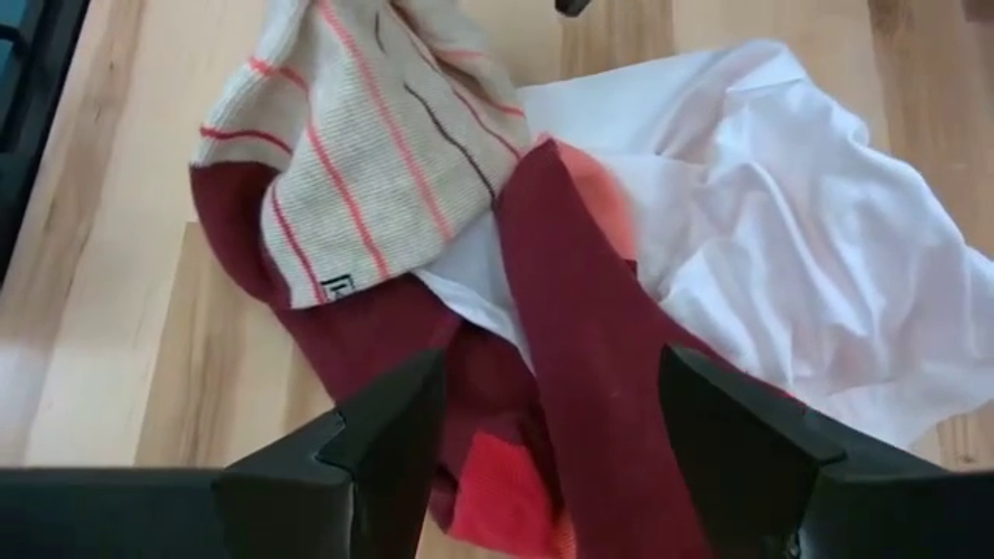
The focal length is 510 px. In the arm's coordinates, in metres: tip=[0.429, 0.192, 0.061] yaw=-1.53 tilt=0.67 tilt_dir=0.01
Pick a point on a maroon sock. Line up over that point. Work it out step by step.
Maroon sock: pixel (575, 357)
Where the gripper would land: (539, 384)
Error right in the picture ≈ 0.010 m
Error up in the picture ≈ 0.008 m
Picture right, in the arm's axes = (cos(yaw), sin(yaw)) = (cos(-1.53), sin(-1.53)) = (0.041, -0.999)
Picture up, in the arm's axes = (-sin(yaw), cos(yaw)) = (0.999, 0.041)
Move = error right * picture right + error up * picture up = 0.010 * (0.041, -0.999) + 0.008 * (0.999, 0.041) = (0.008, -0.010) m
Target = tip + move = (0.429, 0.192) + (0.008, -0.010) = (0.437, 0.182) m
Distance to move = sqrt(0.008^2 + (-0.010)^2) = 0.013 m
Lined up to begin with (within 0.02 m)? 0.013 < 0.02, so yes
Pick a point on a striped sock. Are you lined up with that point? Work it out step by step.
Striped sock: pixel (357, 140)
Where the gripper would land: (539, 384)
Error right in the picture ≈ -0.048 m
Error up in the picture ≈ 0.058 m
Picture right, in the arm's axes = (cos(yaw), sin(yaw)) = (cos(-1.53), sin(-1.53)) = (0.041, -0.999)
Picture up, in the arm's axes = (-sin(yaw), cos(yaw)) = (0.999, 0.041)
Move = error right * picture right + error up * picture up = -0.048 * (0.041, -0.999) + 0.058 * (0.999, 0.041) = (0.056, 0.050) m
Target = tip + move = (0.429, 0.192) + (0.056, 0.050) = (0.485, 0.242) m
Distance to move = sqrt(0.056^2 + 0.050^2) = 0.075 m
Lined up (within 0.02 m)? 0.075 >= 0.02, so no
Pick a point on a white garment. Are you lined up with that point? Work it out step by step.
White garment: pixel (777, 266)
Where the gripper would land: (539, 384)
Error right in the picture ≈ 0.068 m
Error up in the picture ≈ 0.032 m
Picture right, in the arm's axes = (cos(yaw), sin(yaw)) = (cos(-1.53), sin(-1.53)) = (0.041, -0.999)
Picture up, in the arm's axes = (-sin(yaw), cos(yaw)) = (0.999, 0.041)
Move = error right * picture right + error up * picture up = 0.068 * (0.041, -0.999) + 0.032 * (0.999, 0.041) = (0.035, -0.067) m
Target = tip + move = (0.429, 0.192) + (0.035, -0.067) = (0.464, 0.125) m
Distance to move = sqrt(0.035^2 + (-0.067)^2) = 0.076 m
Lined up (within 0.02 m)? 0.076 >= 0.02, so no
